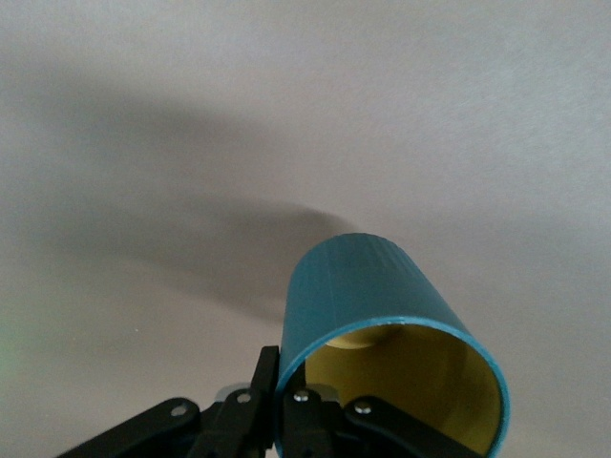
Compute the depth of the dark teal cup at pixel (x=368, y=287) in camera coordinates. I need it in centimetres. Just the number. 13.6
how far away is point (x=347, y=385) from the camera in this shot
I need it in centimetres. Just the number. 19.7
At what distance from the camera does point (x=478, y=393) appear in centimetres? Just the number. 14.5
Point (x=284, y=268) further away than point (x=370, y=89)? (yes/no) Yes
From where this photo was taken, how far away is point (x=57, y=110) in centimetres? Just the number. 26.6
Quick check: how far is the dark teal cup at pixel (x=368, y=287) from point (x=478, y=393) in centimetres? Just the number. 6.4
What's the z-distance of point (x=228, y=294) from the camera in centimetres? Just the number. 29.4
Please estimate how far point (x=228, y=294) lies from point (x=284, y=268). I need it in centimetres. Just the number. 5.2
